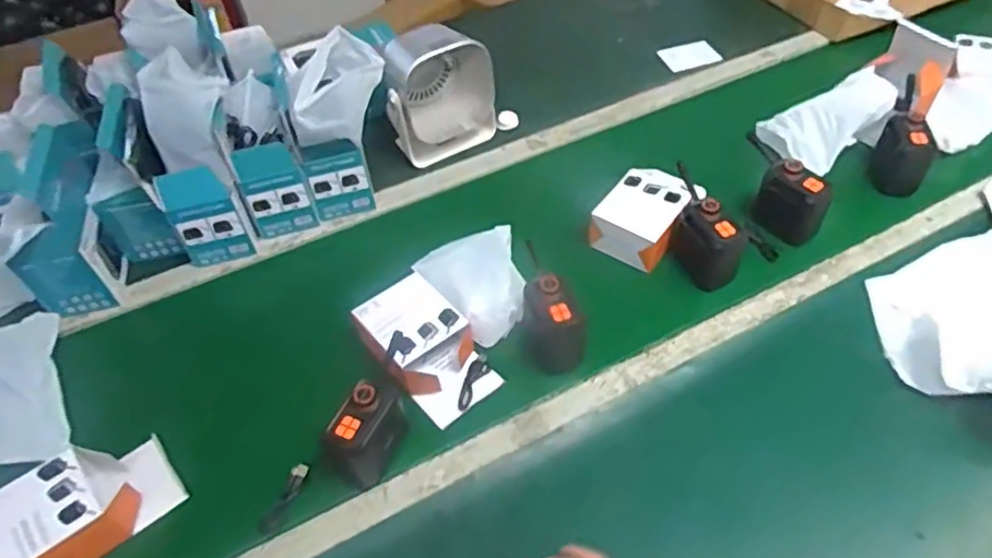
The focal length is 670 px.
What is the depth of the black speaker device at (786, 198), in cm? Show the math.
Edges: (810, 170), (769, 234)
Real size ~ 10.3 cm
Size in pixels = sqrt((810 - 769)**2 + (234 - 170)**2) = 76 px
Depth = focal length * real size / size in pixels = 670 * 10.3 / 76 = 90.8 cm
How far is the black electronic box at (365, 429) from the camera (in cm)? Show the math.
Edges: (396, 390), (339, 472)
Real size ~ 10.7 cm
Size in pixels = sqrt((396 - 339)**2 + (472 - 390)**2) = 100 px
Depth = focal length * real size / size in pixels = 670 * 10.7 / 100 = 71.7 cm
